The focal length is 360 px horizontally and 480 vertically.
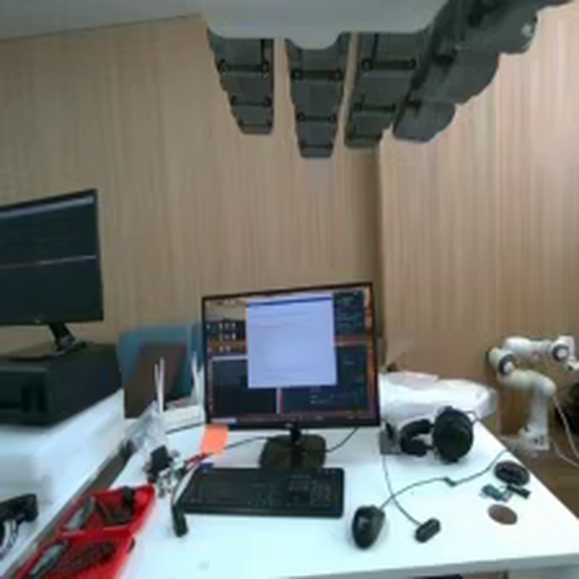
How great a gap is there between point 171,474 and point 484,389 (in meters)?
1.03

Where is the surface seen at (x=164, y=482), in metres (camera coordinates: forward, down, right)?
(1.028, 0.426, -0.377)

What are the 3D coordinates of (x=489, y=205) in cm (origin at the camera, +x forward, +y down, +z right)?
(252.0, -44.7, 140.7)

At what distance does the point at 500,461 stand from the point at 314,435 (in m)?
0.54

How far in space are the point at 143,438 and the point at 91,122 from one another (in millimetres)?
2276

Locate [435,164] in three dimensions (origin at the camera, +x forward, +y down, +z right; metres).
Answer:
(2.468, -0.655, 0.995)

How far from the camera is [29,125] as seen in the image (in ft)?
8.71

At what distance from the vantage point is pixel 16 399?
3.515 ft

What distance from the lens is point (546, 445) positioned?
2399 millimetres

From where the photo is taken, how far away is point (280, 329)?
1091 millimetres

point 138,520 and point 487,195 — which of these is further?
point 487,195

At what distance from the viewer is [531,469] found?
2271mm

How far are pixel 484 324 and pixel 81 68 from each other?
3.31 meters

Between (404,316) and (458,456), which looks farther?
(404,316)

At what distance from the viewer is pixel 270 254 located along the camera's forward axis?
8.843ft

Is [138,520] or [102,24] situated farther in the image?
[102,24]

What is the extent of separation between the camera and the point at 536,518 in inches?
31.01

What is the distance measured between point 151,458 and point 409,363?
6.279 feet

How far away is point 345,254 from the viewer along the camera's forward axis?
268.9cm

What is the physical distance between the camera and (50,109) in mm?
2655

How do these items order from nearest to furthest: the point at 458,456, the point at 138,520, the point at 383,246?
the point at 138,520, the point at 458,456, the point at 383,246

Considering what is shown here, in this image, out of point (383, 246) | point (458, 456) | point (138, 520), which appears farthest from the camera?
point (383, 246)

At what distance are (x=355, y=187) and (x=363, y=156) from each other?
0.18 meters
